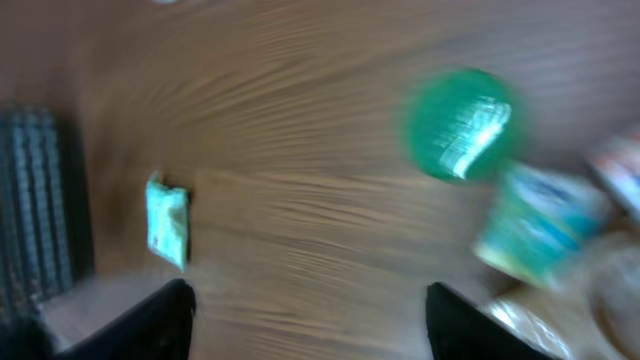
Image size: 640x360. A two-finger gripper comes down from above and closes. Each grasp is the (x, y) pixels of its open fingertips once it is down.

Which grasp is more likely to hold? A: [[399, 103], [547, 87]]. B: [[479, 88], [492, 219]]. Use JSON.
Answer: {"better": "A", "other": "finger_hits_object"}

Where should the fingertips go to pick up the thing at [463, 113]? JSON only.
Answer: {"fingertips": [[451, 191], [478, 59]]}

